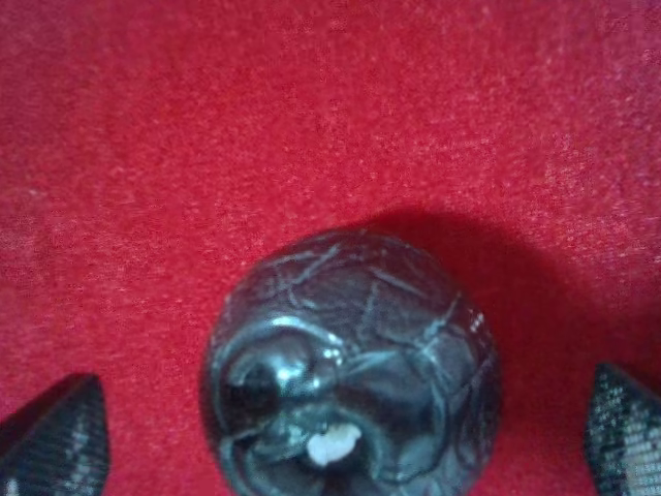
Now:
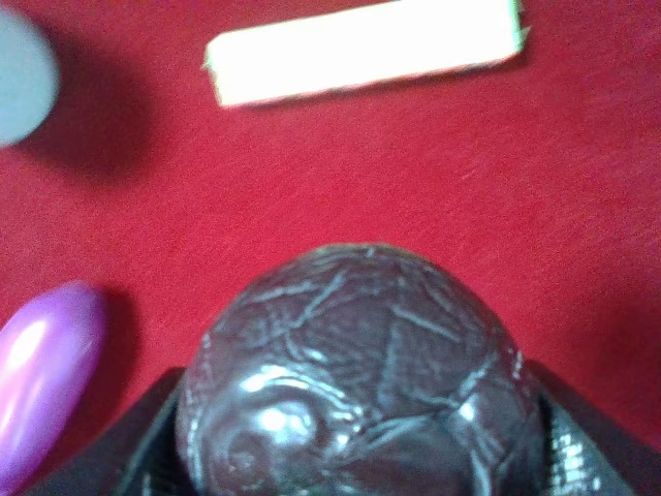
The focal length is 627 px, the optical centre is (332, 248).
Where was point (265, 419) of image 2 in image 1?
moved
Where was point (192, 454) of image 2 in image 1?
moved
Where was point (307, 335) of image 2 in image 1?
moved
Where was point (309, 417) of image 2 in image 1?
moved
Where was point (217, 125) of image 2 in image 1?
out of view
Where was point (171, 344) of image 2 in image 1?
out of view
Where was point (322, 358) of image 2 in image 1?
moved
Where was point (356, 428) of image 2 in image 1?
moved
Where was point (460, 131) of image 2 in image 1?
out of view
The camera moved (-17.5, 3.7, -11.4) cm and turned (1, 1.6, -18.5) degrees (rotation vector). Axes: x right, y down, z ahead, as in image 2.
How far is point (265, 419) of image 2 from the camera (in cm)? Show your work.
Same point in image 1: it moved, so can't triangulate
Depth ≈ 8.0 cm
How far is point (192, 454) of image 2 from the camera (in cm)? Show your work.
Same point in image 1: it moved, so can't triangulate
Depth ≈ 8.6 cm
